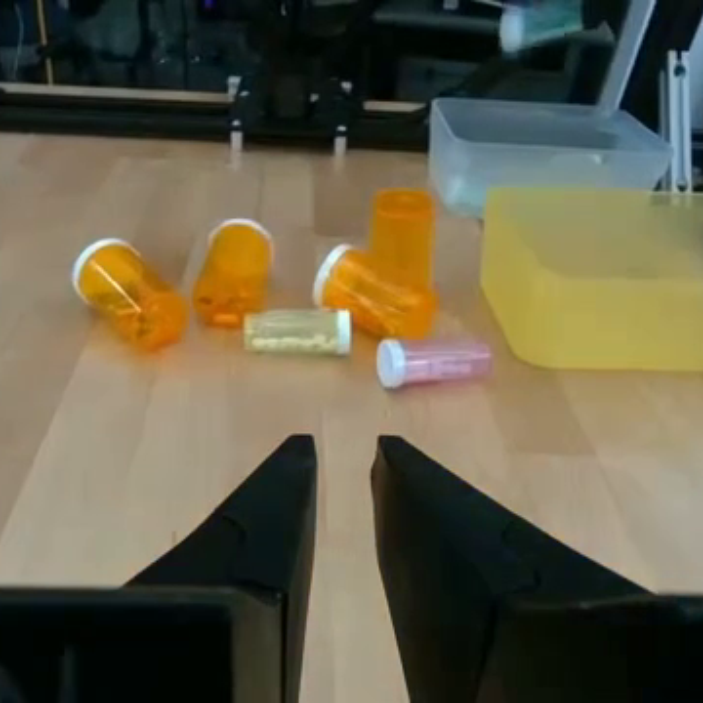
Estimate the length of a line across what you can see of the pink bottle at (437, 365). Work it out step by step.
True size: about 6.7 cm
Edges: (377, 365), (491, 365)
Size in the image = 491 - 377 = 114 px
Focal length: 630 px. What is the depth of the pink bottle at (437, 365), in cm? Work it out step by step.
Distance from the camera = focal length * true size / size in the image = 630 * 6.7 / 114 = 37.0 cm
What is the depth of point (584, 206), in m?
0.44
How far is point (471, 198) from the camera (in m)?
0.55
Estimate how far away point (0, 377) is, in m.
0.35
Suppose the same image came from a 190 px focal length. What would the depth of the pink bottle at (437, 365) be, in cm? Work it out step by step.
Distance from the camera = focal length * true size / size in the image = 190 * 6.7 / 114 = 11.2 cm
